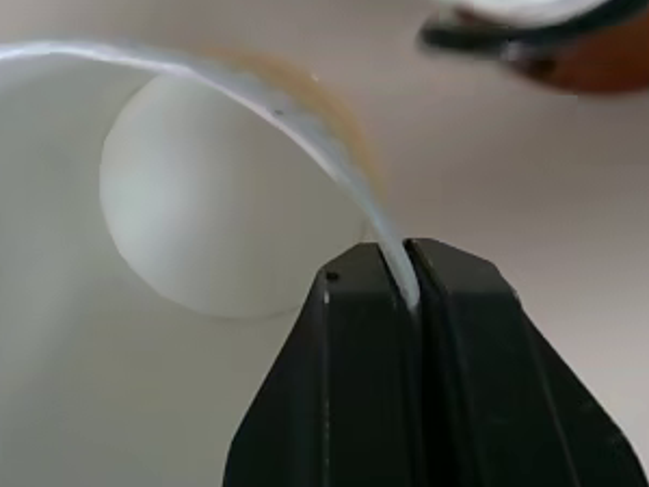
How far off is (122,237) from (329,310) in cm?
9.8

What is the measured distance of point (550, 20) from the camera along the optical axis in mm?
171

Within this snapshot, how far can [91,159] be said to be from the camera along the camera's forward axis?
157mm

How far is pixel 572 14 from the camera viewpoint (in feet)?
0.556

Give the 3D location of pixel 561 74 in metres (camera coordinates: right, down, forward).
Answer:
(0.075, -0.054, 0.271)

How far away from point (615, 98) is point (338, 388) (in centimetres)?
23.5

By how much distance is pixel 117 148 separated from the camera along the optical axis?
0.523 feet

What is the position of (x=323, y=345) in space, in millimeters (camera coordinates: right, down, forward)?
(0, 9, 73)

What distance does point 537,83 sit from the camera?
0.906ft

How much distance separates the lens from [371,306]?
0.077m

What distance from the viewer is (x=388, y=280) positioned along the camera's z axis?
0.083m

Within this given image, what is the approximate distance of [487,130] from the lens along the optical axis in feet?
0.967

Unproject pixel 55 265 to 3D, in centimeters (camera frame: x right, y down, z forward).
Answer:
(-4.8, 0.4, 15.1)

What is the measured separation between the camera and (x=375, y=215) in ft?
0.277
